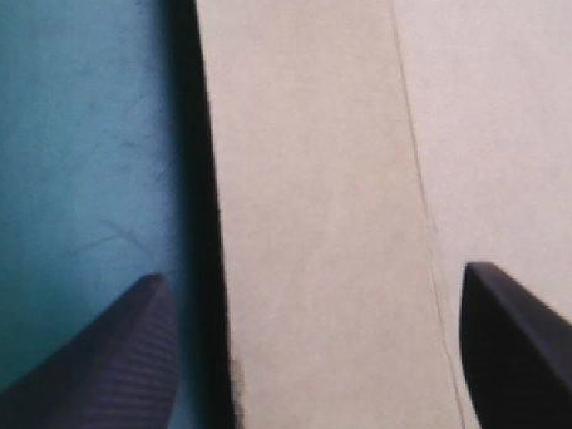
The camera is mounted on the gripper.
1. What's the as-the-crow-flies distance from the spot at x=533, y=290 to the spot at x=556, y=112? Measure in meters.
Around 0.086 m, point to point.
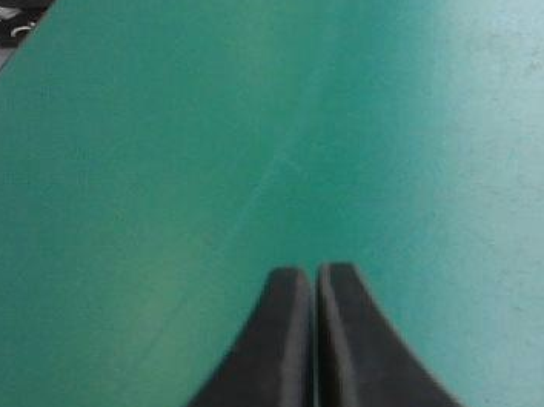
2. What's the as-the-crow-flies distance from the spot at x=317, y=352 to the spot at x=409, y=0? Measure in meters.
Around 0.395 m, point to point.
